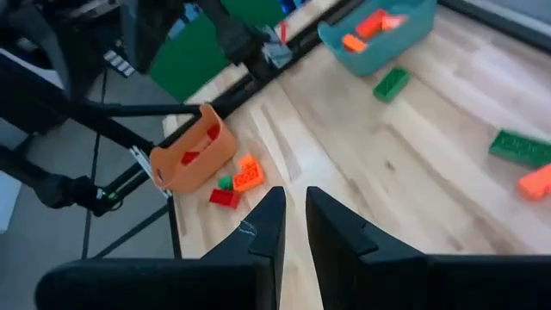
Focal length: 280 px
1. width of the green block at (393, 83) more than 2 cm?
Yep.
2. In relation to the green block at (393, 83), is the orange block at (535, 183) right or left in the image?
Right.
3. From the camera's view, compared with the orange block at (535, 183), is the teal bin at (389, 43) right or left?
Left.
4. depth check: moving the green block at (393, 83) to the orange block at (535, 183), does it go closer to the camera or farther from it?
Closer.
